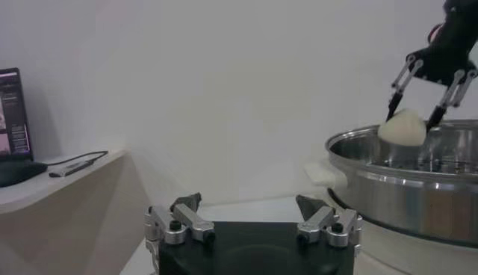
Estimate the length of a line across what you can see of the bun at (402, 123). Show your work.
Physical size ≈ 5.9 cm
Opposite edges: (402, 109), (402, 146)
Size in the image = 146 - 109 = 37 px
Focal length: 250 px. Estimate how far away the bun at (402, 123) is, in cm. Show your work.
Depth = focal length × physical size / size in the image = 250 × 5.9 / 37 = 39.9 cm
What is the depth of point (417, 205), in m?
0.259
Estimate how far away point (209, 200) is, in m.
0.732
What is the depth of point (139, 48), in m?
0.647
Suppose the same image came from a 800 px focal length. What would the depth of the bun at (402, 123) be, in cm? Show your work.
Depth = focal length × physical size / size in the image = 800 × 5.9 / 37 = 127.6 cm
